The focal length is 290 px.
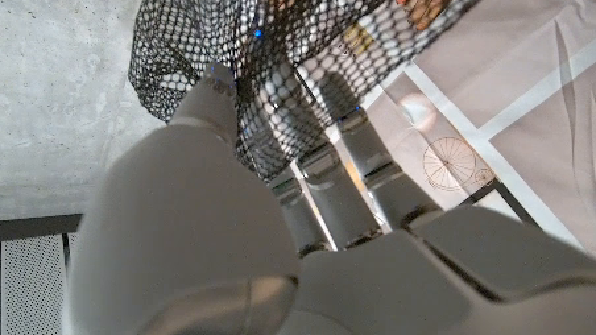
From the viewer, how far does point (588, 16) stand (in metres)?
0.342

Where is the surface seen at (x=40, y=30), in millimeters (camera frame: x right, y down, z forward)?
(-599, -292, 624)

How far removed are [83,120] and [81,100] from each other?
73mm

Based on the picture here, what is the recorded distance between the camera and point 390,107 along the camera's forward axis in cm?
48.7

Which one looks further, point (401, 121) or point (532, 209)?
point (401, 121)

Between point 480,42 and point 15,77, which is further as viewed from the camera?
point 15,77

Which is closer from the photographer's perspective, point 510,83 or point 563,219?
point 563,219

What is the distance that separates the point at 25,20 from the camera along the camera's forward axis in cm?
59.4

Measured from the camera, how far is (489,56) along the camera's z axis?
0.399 m

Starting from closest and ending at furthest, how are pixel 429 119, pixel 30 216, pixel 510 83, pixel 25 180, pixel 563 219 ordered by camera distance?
pixel 563 219, pixel 510 83, pixel 429 119, pixel 25 180, pixel 30 216

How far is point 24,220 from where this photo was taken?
976 mm

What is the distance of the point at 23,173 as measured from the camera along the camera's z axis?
843 millimetres

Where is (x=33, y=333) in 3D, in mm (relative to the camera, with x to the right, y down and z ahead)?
(-847, 487, 823)

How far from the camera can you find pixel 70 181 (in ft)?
3.192

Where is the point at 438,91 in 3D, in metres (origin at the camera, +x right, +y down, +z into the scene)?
(0.190, -0.096, 0.439)

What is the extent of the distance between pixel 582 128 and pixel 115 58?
932 mm

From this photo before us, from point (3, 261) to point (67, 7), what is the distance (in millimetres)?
833

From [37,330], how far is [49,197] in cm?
41.6

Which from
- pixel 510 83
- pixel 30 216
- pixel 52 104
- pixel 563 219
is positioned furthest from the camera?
pixel 30 216

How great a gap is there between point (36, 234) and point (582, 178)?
1436mm

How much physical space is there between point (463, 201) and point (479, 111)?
0.347ft

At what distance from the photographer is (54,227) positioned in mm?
1031

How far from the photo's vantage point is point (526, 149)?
0.369 metres
